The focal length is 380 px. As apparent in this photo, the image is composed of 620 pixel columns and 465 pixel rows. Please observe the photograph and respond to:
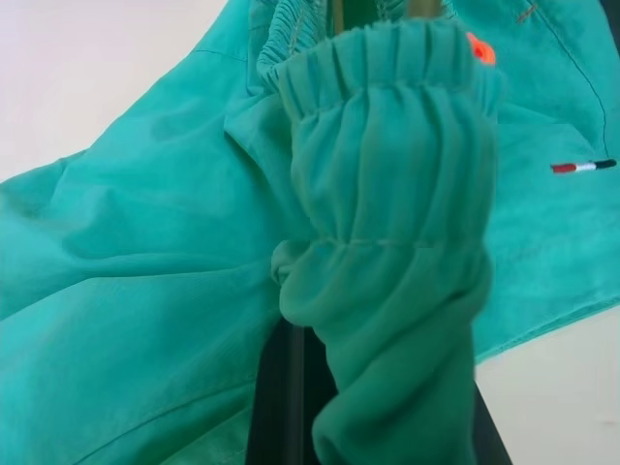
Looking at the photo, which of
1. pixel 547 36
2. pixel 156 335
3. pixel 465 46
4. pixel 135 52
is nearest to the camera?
pixel 465 46

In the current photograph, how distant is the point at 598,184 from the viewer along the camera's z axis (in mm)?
124

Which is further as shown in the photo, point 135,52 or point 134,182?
point 135,52

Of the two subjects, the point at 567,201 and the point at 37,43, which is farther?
the point at 37,43

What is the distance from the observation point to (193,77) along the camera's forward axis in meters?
0.140

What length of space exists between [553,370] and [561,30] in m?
0.133

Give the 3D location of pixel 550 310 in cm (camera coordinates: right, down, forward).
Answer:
(7.7, 2.5, 12.2)

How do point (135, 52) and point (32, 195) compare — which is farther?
point (135, 52)

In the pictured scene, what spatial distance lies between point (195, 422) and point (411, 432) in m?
0.048

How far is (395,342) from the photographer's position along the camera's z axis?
6.9 cm

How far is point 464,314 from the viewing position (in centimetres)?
7.2

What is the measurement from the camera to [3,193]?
117mm

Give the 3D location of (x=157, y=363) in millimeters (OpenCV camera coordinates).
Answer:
(-36, 30, 88)

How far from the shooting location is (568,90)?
0.136m

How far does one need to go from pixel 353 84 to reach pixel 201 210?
0.063 m

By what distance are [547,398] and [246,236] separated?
0.138 meters

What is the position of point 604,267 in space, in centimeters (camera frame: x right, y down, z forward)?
(9.4, 1.1, 12.1)

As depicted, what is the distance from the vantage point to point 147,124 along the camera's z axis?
0.430ft

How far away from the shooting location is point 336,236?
0.227 ft

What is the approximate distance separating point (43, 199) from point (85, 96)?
0.124m

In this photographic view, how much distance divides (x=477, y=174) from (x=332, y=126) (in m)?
0.028

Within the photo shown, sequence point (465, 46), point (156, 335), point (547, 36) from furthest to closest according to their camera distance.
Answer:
1. point (547, 36)
2. point (156, 335)
3. point (465, 46)

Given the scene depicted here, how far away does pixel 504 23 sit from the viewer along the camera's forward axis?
141mm
